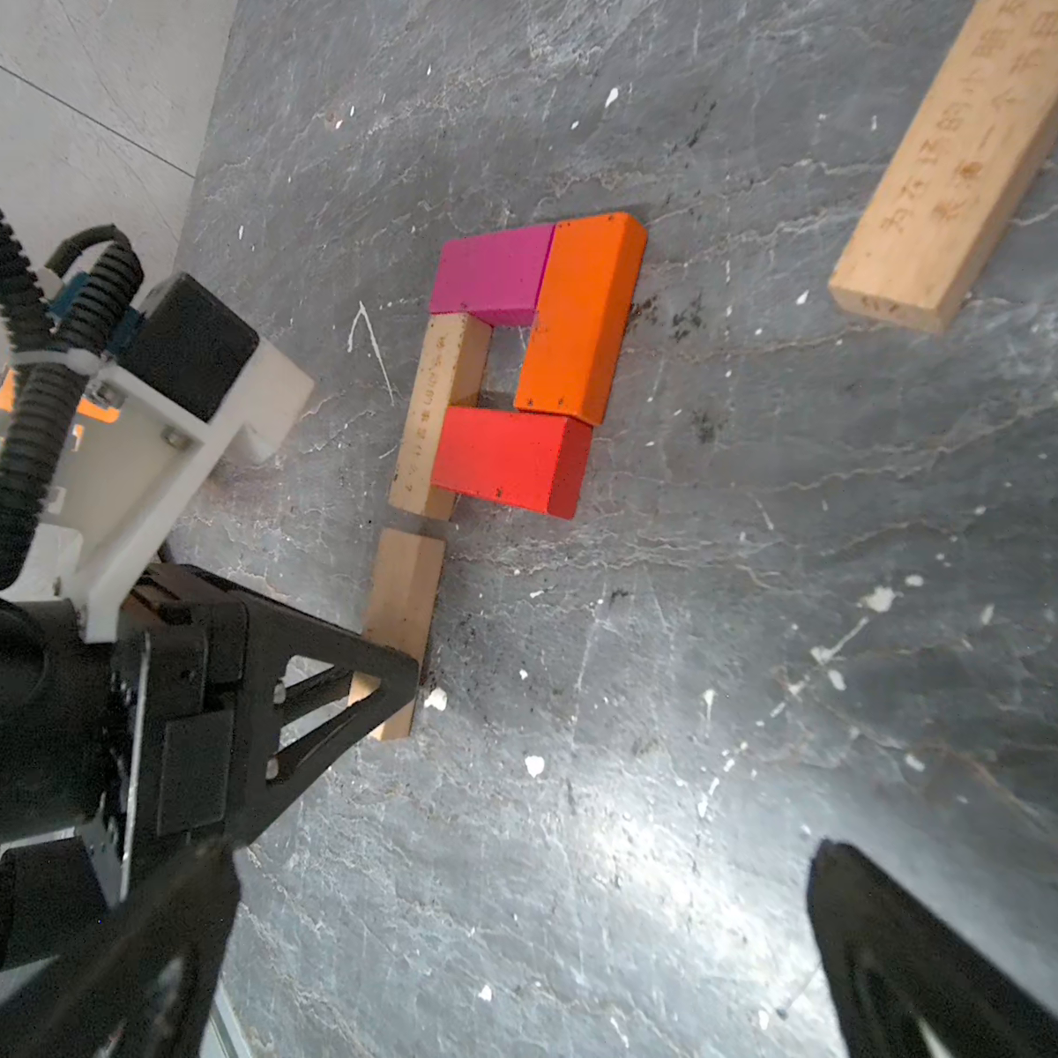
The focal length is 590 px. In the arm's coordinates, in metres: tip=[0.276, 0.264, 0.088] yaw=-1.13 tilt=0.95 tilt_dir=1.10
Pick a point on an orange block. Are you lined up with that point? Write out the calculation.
Orange block: at (581, 316)
Going straight down, the gripper lands at: (734, 800)
Gap right in the picture ≈ -0.033 m
Gap up in the picture ≈ 0.135 m
Picture right, in the arm's axes = (cos(yaw), sin(yaw)) = (cos(-1.13), sin(-1.13)) = (0.427, -0.904)
Picture up, in the arm's axes = (-sin(yaw), cos(yaw)) = (0.904, 0.427)
Move = gap right × picture right + gap up × picture up = -0.033 × (0.427, -0.904) + 0.135 × (0.904, 0.427) = (0.108, 0.087) m
Goal = tip + move = (0.276, 0.264) + (0.108, 0.087) = (0.384, 0.351) m
Length of the move = √(0.108² + 0.087²) = 0.139 m
Lined up (within 0.02 m)? 0.139 ≥ 0.02, so no
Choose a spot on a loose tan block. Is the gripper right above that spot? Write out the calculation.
Loose tan block: at (979, 157)
Going straight down, the gripper lands at: (734, 800)
Gap right in the picture ≈ 0.071 m
Gap up in the picture ≈ 0.128 m
Picture right, in the arm's axes = (cos(yaw), sin(yaw)) = (cos(-1.13), sin(-1.13)) = (0.427, -0.904)
Picture up, in the arm's axes = (-sin(yaw), cos(yaw)) = (0.904, 0.427)
Move = gap right × picture right + gap up × picture up = 0.071 × (0.427, -0.904) + 0.128 × (0.904, 0.427) = (0.146, -0.010) m
Goal = tip + move = (0.276, 0.264) + (0.146, -0.010) = (0.422, 0.254) m
Length of the move = √(0.146² + (-0.010)²) = 0.146 m
Lined up (within 0.02 m)? 0.146 ≥ 0.02, so no
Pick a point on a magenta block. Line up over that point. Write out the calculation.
Magenta block: at (493, 276)
Going straight down, the gripper lands at: (734, 800)
Gap right in the picture ≈ -0.071 m
Gap up in the picture ≈ 0.165 m
Picture right, in the arm's axes = (cos(yaw), sin(yaw)) = (cos(-1.13), sin(-1.13)) = (0.427, -0.904)
Picture up, in the arm's axes = (-sin(yaw), cos(yaw)) = (0.904, 0.427)
Move = gap right × picture right + gap up × picture up = -0.071 × (0.427, -0.904) + 0.165 × (0.904, 0.427) = (0.119, 0.135) m
Goal = tip + move = (0.276, 0.264) + (0.119, 0.135) = (0.395, 0.399) m
Length of the move = √(0.119² + 0.135²) = 0.180 m
Lined up to begin with (within 0.02 m)? 0.180 ≥ 0.02, so no
